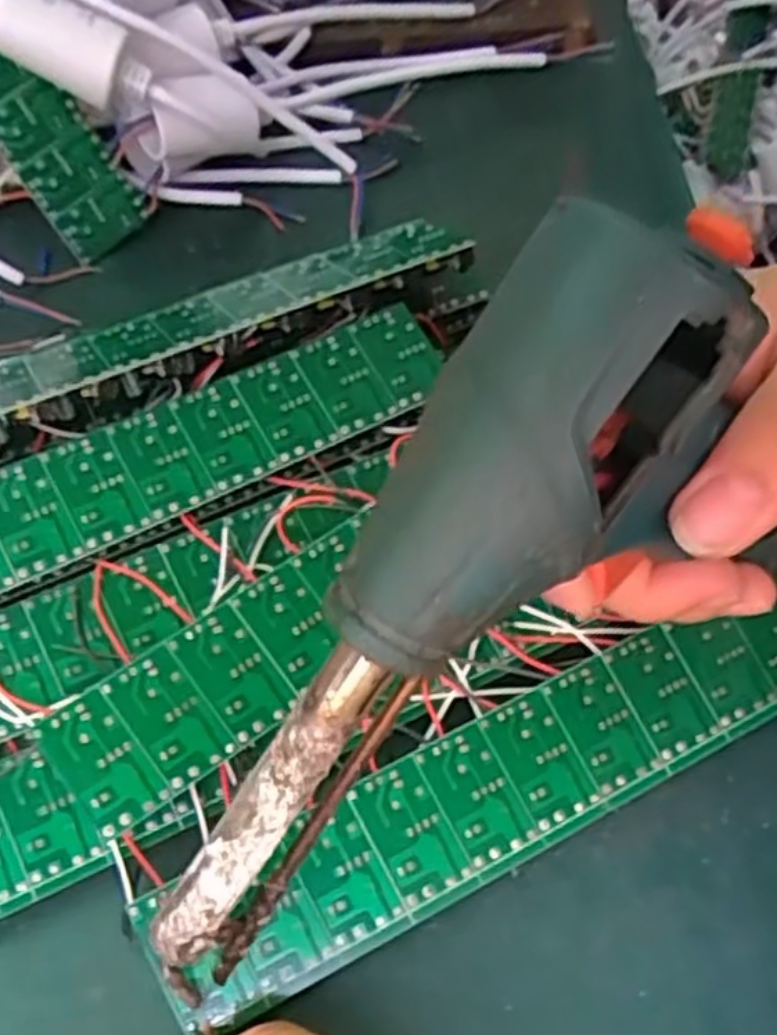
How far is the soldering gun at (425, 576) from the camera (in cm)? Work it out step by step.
Edge pixels: (612, 207), (196, 1002)
True span ~ 17.1 cm
Span in the image = sqrt((612 - 196)**2 + (1002 - 207)**2) = 897 px
Focal length ~ 960 px
Depth = focal length * true span / span in the image = 960 * 17.1 / 897 = 18.3 cm
